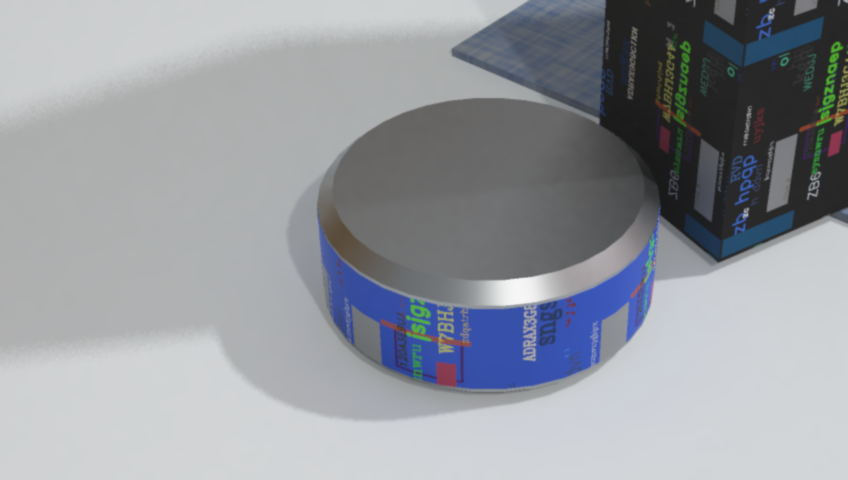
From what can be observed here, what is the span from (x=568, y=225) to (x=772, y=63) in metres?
0.06

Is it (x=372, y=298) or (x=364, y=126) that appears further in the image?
(x=364, y=126)

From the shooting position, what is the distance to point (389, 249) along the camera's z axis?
35.5 cm

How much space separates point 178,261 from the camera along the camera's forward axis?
41.0 centimetres

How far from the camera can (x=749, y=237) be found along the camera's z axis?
0.40 meters

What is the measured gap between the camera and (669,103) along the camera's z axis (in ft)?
1.29

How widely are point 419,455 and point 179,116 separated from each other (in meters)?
0.16

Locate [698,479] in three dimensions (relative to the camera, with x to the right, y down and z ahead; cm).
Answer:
(6.2, 5.4, 34.3)

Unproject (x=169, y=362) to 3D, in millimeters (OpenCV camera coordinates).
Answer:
(-63, 31, 379)

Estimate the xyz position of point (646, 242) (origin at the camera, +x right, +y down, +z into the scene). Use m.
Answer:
(0.053, 0.001, 0.361)

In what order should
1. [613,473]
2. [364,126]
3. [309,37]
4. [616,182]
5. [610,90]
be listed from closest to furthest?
[613,473]
[616,182]
[610,90]
[364,126]
[309,37]

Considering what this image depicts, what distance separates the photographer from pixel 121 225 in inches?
16.69

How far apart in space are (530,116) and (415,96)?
0.266 feet

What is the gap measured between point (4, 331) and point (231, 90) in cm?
12.2

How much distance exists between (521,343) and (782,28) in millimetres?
98

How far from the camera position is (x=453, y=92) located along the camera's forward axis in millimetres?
474

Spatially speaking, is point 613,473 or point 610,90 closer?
point 613,473

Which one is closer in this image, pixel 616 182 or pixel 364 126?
pixel 616 182

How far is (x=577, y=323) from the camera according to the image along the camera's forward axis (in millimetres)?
354

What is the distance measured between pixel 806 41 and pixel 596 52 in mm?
123

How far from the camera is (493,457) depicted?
350 millimetres

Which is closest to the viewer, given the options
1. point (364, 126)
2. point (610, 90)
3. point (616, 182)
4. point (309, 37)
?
point (616, 182)

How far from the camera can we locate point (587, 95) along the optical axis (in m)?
0.47
